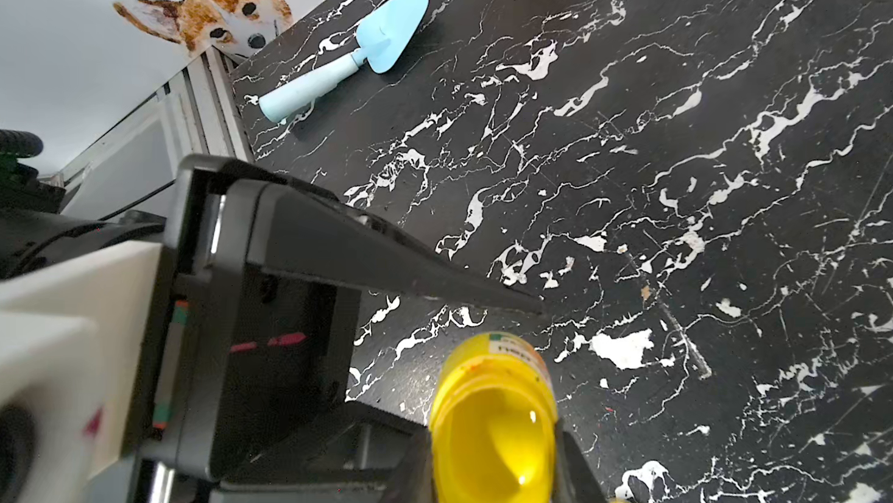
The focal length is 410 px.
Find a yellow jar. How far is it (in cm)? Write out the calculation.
Position in the image: (494, 406)
Edge pixels: (431, 434), (554, 441)
Apparent size = √((554 − 431)² + (441 − 434)²) = 123 px
True size ≈ 2.7 cm
Depth = focal length × true size ÷ apparent size = 410 × 2.7 ÷ 123 = 9.0 cm
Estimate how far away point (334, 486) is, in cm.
10.5
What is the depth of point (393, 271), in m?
0.11
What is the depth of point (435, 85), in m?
0.39
